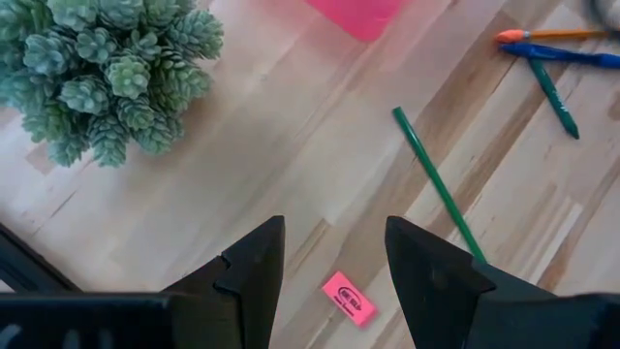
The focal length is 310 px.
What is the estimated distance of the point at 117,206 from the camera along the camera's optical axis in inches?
10.62

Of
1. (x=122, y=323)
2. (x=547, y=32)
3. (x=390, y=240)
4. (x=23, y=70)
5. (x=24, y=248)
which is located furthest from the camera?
(x=547, y=32)

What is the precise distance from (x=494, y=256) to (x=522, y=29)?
228mm

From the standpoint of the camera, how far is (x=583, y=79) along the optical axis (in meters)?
0.310

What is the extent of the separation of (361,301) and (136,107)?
22.3cm

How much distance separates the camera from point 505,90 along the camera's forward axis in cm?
30.4

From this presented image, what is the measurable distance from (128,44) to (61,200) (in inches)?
6.92

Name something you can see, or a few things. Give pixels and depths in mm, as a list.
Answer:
- pink eraser [350,298]: 268 mm
- green pencil [438,184]: 286 mm

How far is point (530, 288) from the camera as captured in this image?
2.44 inches

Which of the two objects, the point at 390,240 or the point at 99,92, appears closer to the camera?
the point at 390,240

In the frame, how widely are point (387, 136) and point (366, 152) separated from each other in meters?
0.025

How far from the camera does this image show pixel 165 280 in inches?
10.40

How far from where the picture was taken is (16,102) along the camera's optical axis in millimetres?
159

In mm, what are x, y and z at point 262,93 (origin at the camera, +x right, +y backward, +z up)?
(-46, -291, 78)

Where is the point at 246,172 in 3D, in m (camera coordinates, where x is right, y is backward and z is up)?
(-0.058, -0.280, 0.005)

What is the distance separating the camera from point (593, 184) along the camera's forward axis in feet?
0.972

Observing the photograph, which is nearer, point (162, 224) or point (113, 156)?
point (113, 156)

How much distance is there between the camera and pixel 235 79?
291 millimetres
